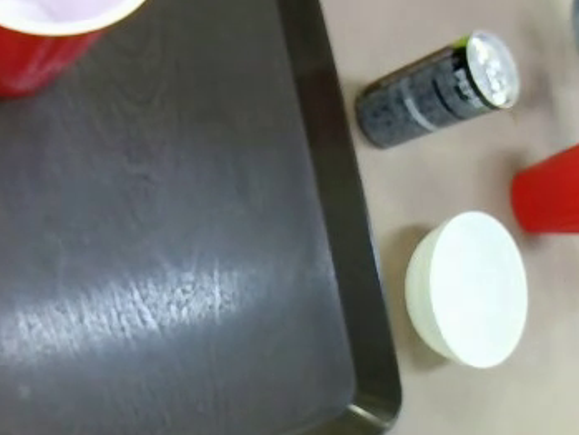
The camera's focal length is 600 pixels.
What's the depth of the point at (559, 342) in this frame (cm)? 51.7 cm.
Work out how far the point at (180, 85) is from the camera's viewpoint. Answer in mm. 362 mm.
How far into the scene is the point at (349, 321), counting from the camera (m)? 0.396 m.
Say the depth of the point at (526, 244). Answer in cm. 51.4 cm.
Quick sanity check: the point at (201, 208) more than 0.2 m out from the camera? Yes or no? Yes.
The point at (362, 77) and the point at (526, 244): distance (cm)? 21.5 cm.
